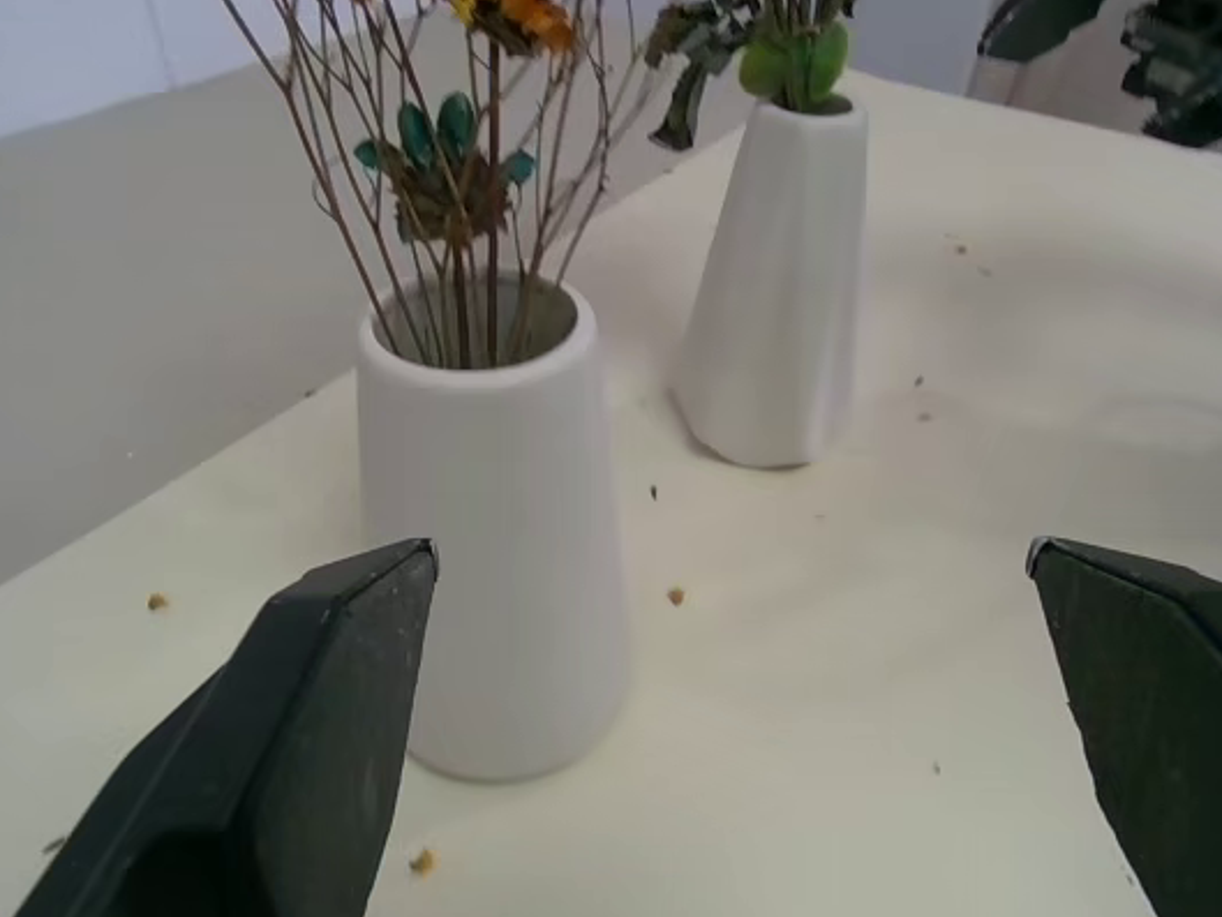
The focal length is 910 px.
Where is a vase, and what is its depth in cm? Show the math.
Position in the image: (765, 366)
Opposite edges: (756, 464), (782, 110)
Span in the image = √((782 - 756)² + (464 - 110)²) = 355 px
Actual span ≈ 13.7 cm
Distance from the camera = focal length × actual span / span in the image = 910 × 13.7 / 355 = 35.1 cm
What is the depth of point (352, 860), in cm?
7.6
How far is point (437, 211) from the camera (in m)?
0.21
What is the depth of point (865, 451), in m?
0.40
